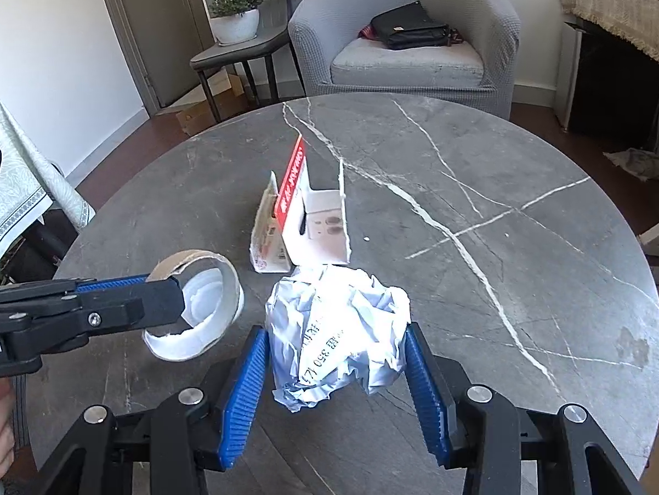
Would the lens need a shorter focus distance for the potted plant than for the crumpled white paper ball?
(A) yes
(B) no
(B)
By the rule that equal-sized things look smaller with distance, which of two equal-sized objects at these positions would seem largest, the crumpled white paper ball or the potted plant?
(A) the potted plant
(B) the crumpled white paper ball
(B)
